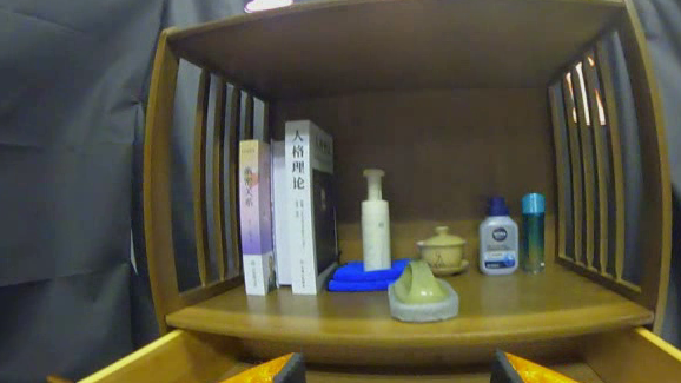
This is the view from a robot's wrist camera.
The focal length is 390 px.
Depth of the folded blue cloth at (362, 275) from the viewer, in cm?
53.5 cm.
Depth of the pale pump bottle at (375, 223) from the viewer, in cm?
60.0 cm.
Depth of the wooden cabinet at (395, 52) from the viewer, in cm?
51.2 cm.
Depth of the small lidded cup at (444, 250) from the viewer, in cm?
58.2 cm.
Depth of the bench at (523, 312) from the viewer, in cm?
36.2 cm.
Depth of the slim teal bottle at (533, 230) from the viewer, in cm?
55.6 cm.
